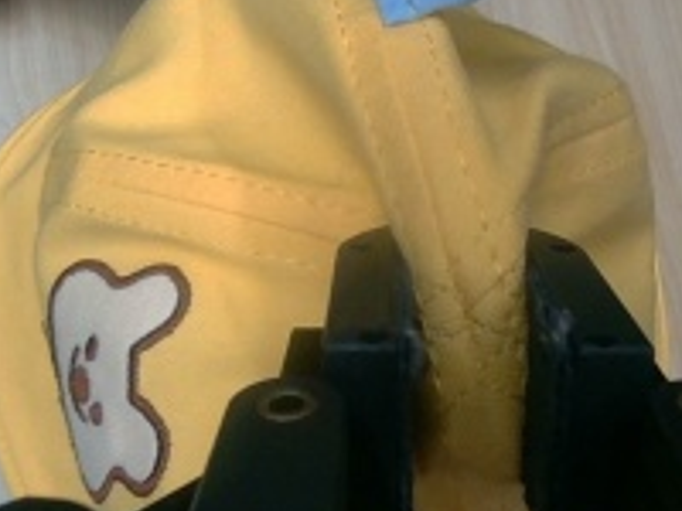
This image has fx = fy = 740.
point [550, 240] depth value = 106 mm.
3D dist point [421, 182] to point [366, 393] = 29 mm.
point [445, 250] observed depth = 94 mm.
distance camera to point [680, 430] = 67 mm.
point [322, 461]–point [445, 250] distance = 38 mm.
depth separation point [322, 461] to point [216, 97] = 56 mm.
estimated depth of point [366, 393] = 79 mm.
